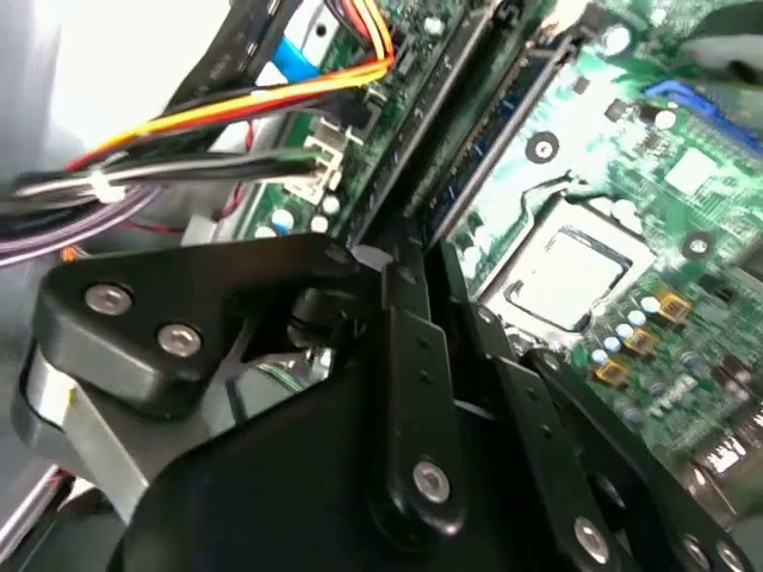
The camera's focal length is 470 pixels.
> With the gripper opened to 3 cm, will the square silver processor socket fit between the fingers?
No
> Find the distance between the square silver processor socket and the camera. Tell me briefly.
Measured from the camera, the square silver processor socket is 18.0 cm away.
